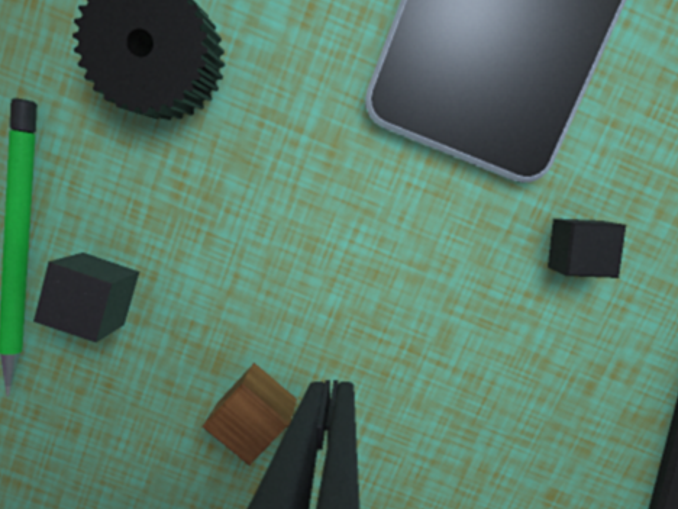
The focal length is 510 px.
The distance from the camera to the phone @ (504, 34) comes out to 7.2 in.
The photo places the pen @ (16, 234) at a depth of 8.0 in.
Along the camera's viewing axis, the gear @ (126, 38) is 6.9 in out.
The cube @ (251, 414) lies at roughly 7.6 in from the camera.
